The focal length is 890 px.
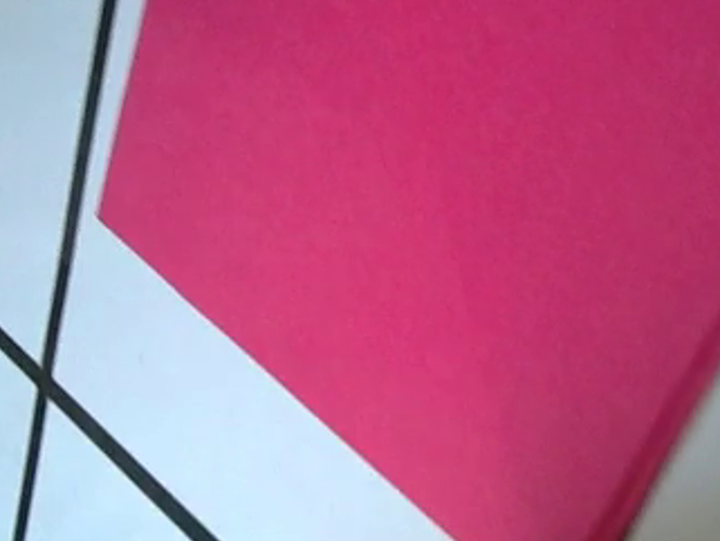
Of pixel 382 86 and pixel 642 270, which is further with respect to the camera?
pixel 382 86

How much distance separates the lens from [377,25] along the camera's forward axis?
0.102 meters

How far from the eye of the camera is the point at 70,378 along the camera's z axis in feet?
0.501

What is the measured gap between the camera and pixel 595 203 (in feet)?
0.274

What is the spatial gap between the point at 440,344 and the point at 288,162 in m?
0.031

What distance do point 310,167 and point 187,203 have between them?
0.025 meters

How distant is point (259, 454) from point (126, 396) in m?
0.031

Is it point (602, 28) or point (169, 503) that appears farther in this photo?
point (169, 503)

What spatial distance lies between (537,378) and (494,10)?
0.123 feet

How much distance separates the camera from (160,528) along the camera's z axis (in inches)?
5.43

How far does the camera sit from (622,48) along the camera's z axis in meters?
0.081

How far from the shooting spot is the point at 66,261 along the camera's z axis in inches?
5.94

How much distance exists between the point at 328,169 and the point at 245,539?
53 mm

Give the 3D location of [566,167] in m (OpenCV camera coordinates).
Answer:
(0.020, -0.010, 0.085)

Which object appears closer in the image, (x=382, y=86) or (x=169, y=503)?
(x=382, y=86)

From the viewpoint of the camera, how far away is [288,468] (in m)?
0.117

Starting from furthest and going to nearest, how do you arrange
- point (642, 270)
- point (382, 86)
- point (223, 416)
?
point (223, 416)
point (382, 86)
point (642, 270)

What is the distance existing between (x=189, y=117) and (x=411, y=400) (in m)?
0.052

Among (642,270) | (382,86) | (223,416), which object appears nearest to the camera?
(642,270)

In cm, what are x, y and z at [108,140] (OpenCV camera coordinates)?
(-3.6, -1.9, 14.0)

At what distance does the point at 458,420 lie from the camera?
3.80 inches

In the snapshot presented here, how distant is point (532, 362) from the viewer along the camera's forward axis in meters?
0.089

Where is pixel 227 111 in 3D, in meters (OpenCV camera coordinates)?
(-0.017, -0.020, 0.120)
